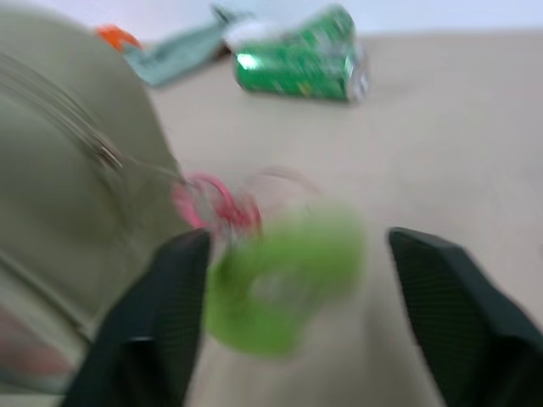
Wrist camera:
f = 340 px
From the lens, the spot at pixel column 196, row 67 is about 0.491 metres away.
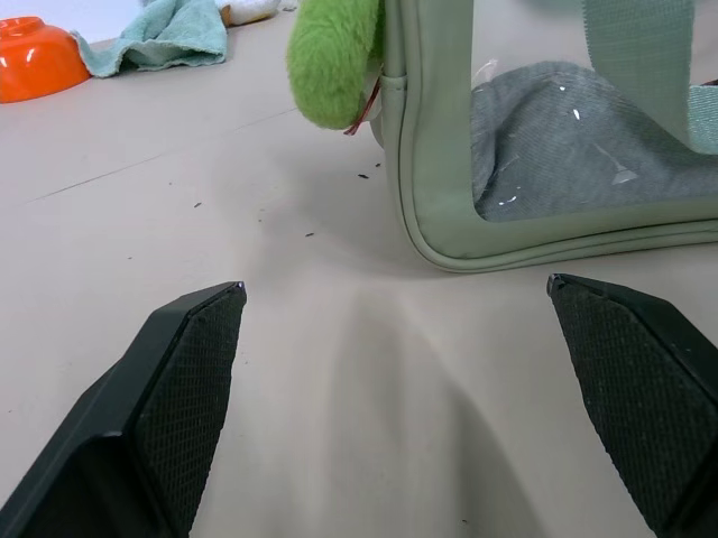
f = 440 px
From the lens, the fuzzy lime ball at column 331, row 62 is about 0.112 metres away.
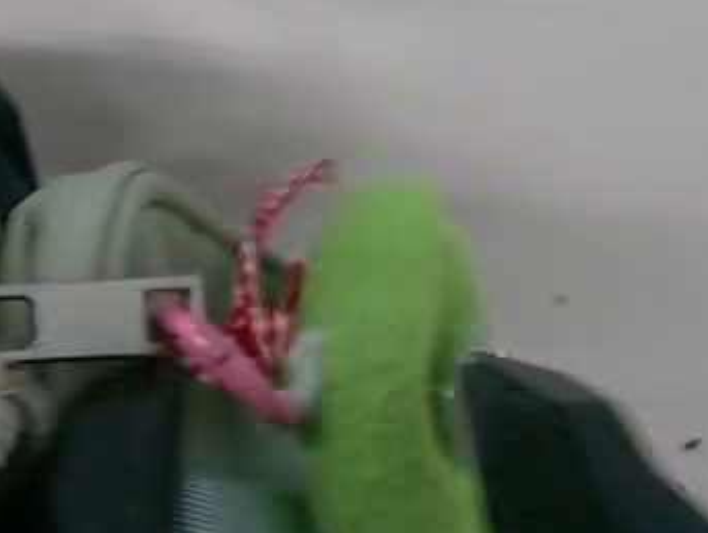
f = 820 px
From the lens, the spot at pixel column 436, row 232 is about 0.102 metres away.
